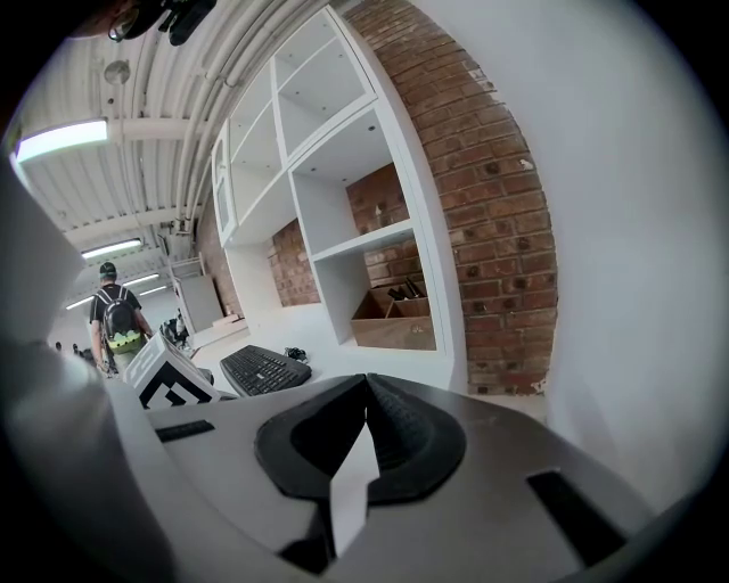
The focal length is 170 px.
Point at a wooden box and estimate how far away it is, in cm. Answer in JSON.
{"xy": [401, 327], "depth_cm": 33.2}
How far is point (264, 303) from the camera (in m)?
0.947
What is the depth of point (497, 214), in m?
0.412
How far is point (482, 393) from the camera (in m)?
0.572
